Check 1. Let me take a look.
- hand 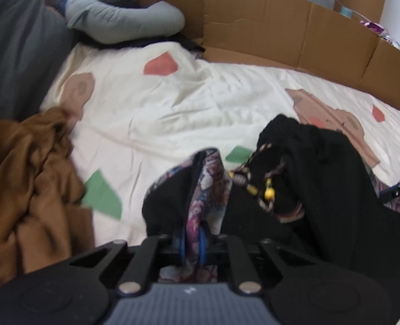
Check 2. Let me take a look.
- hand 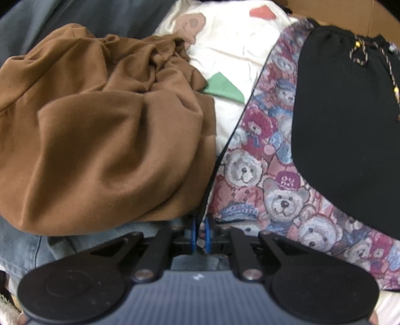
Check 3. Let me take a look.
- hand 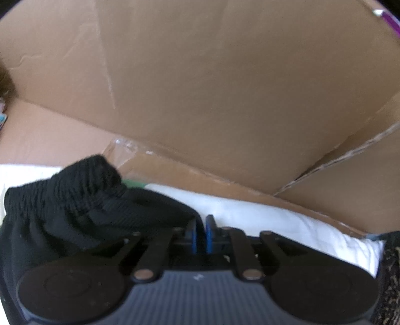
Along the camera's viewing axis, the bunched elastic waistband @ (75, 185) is 0.136 metres out.
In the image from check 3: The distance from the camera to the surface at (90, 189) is 0.141 metres.
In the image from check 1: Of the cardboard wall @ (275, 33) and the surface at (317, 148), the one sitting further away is the cardboard wall @ (275, 33).
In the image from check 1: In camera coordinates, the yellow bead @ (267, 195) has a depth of 0.215 metres.
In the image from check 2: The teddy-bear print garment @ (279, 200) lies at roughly 0.169 metres from the camera.
